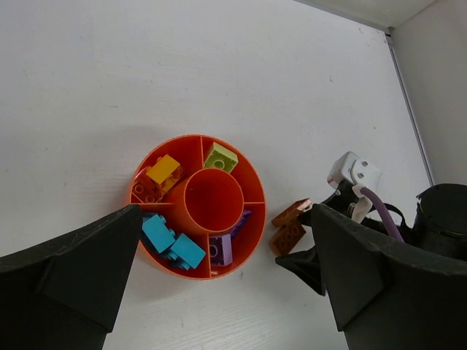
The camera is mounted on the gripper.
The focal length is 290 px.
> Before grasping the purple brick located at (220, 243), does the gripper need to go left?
Yes.
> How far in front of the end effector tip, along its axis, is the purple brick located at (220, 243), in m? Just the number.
0.054
